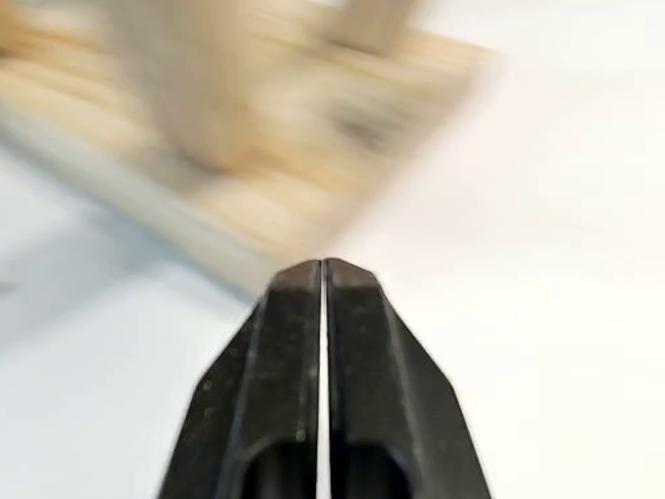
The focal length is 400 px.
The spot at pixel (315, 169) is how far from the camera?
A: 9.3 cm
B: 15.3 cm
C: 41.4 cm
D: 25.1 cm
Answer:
B
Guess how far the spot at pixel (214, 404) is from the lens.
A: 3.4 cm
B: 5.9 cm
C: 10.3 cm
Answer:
B
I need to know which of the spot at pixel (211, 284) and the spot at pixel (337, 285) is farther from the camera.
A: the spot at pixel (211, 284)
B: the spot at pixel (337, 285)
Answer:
A
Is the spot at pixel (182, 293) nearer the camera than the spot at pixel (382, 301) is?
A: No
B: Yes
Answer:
A
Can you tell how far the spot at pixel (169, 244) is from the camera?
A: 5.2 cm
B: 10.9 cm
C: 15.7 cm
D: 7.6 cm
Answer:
C
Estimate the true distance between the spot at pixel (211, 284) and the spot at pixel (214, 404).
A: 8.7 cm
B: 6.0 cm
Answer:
A
